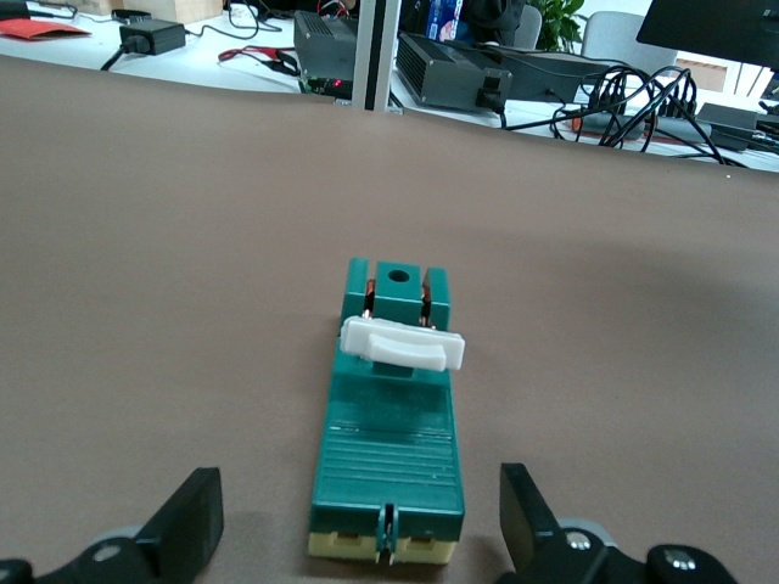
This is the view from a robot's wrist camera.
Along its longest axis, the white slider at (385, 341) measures 4 centimeters.
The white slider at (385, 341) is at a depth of 14 centimeters.
